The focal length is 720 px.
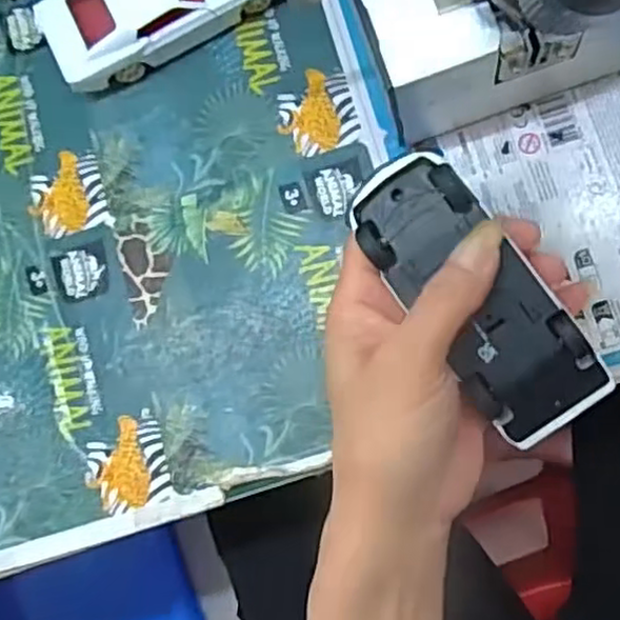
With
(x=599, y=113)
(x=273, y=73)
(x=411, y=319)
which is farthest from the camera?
(x=273, y=73)

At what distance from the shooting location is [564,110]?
13.60 inches

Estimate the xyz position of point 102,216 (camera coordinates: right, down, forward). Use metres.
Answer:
(-0.110, -0.051, 0.388)

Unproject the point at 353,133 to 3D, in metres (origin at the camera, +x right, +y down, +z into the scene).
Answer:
(0.023, -0.093, 0.366)

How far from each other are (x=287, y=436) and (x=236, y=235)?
10.5cm

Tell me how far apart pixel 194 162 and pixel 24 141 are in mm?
97

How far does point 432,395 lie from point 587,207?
142 mm

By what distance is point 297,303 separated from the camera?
0.36 m

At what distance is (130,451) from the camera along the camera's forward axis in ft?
1.23

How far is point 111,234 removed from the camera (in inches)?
15.20

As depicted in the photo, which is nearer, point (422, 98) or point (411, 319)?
point (411, 319)

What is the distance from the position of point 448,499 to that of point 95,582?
0.98 meters

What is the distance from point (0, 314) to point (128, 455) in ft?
0.34

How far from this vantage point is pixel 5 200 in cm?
39.9

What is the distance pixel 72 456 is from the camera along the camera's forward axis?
0.38 m

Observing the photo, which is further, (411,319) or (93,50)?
(93,50)

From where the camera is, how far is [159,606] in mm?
1114

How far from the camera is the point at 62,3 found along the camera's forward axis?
1.209ft

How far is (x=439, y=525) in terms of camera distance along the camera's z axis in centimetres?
29.9

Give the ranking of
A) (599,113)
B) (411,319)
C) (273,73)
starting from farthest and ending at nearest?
(273,73) > (599,113) > (411,319)

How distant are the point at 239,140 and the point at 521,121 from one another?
0.481 ft

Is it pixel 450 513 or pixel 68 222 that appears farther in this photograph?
pixel 68 222

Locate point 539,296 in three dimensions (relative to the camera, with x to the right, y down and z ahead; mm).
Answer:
(93, -6, 284)
